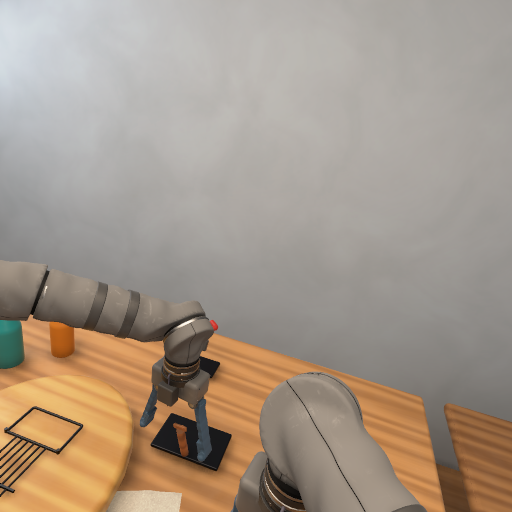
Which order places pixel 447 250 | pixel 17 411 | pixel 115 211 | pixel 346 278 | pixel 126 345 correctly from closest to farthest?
pixel 17 411, pixel 126 345, pixel 447 250, pixel 346 278, pixel 115 211

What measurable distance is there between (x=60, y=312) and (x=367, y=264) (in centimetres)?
127.2

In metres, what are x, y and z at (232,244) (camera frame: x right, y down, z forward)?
(-0.107, -0.052, 1.690)

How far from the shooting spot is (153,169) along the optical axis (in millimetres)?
1670

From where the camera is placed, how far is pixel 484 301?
1.47m

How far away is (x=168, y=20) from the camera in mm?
1439

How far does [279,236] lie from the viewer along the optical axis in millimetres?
1615

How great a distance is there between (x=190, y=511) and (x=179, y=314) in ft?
1.36

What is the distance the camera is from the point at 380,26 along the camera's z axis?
49.66 inches

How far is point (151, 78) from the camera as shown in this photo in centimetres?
153.3

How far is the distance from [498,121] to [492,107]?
52mm

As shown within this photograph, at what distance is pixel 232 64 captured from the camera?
1430mm

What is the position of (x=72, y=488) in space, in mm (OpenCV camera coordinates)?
(-333, 422, 673)

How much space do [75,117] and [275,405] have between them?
1.78 metres

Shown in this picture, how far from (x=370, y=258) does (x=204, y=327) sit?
1.09m

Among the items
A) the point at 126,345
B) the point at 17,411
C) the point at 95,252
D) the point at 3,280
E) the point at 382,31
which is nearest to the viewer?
the point at 3,280

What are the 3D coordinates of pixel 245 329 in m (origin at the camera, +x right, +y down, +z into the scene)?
(-0.052, 0.362, 1.827)

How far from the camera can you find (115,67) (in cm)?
155.9

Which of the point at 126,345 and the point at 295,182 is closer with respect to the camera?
the point at 126,345

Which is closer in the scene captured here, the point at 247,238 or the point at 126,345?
the point at 126,345

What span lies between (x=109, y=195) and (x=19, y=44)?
0.74 m

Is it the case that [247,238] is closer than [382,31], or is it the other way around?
[382,31]

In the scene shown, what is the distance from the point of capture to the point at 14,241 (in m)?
2.04
